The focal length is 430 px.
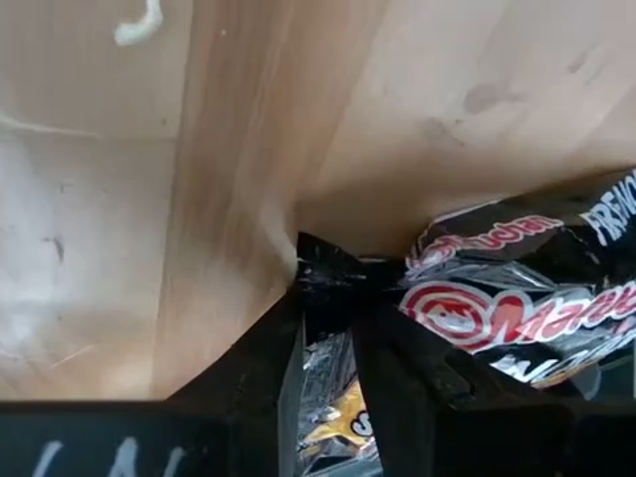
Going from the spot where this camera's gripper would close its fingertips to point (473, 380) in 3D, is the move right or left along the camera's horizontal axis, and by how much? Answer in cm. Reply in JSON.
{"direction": "right", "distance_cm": 2.0}

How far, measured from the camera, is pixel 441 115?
87 millimetres

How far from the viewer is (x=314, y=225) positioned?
96 mm

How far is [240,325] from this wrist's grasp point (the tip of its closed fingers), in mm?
25

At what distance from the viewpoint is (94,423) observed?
1.30 inches

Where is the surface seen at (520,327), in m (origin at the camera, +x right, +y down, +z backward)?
(0.047, 0.021, -0.104)

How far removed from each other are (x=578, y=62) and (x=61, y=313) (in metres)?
0.12

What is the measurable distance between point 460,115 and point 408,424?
0.06 metres

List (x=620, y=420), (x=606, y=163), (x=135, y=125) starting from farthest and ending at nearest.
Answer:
(x=606, y=163) > (x=135, y=125) > (x=620, y=420)

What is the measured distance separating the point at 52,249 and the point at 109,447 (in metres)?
0.05

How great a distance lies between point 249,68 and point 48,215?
0.04 metres

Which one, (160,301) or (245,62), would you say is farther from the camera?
(160,301)

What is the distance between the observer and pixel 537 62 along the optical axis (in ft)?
0.29

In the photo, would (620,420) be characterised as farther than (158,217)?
No

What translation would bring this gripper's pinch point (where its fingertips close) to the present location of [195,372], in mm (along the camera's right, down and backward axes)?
(-39, 20, -14)

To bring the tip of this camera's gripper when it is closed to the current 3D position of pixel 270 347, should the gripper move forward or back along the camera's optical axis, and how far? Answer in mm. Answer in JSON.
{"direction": "back", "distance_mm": 37}

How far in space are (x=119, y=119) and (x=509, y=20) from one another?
6.7 centimetres

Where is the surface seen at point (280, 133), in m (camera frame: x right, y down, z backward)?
(-0.007, -0.018, -0.073)

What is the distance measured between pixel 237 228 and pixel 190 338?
1.60 inches

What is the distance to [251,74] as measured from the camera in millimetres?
63

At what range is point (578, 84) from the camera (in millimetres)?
99

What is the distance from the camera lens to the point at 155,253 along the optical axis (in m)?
0.08

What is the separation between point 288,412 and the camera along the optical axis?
0.07 meters

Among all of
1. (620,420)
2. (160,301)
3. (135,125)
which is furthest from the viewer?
(160,301)

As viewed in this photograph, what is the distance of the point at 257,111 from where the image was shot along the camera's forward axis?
68 millimetres

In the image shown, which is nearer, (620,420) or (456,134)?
(620,420)

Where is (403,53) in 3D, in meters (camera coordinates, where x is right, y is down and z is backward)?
(0.014, -0.030, -0.072)
